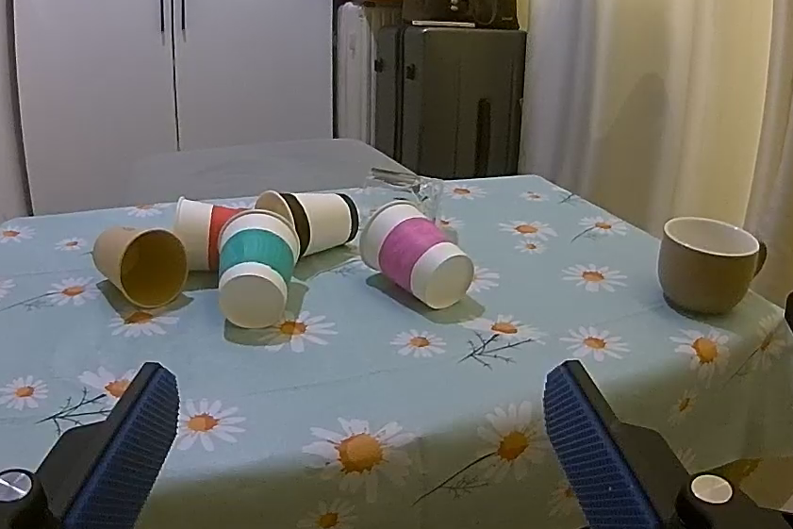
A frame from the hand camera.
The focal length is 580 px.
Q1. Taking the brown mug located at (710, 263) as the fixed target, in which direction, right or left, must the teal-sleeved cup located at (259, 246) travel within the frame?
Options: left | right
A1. right

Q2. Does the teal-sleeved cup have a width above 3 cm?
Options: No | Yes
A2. Yes

